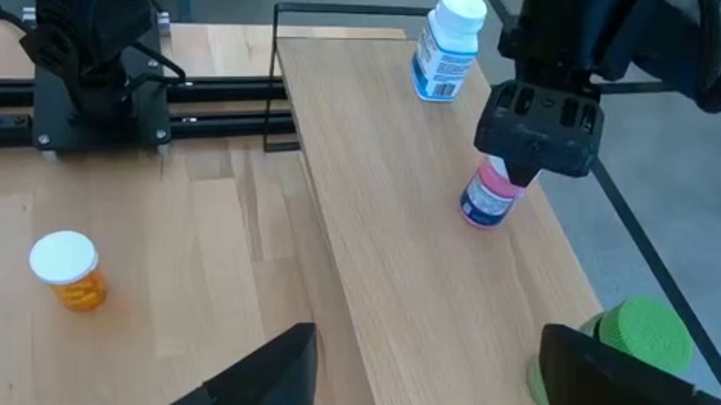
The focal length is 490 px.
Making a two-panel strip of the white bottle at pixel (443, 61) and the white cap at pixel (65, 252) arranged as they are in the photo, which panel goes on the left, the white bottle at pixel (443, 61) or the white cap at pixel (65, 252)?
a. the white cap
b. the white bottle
a
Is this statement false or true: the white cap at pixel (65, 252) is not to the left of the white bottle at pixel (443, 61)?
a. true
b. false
b
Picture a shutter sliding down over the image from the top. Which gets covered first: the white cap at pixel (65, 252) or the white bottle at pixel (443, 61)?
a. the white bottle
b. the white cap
a
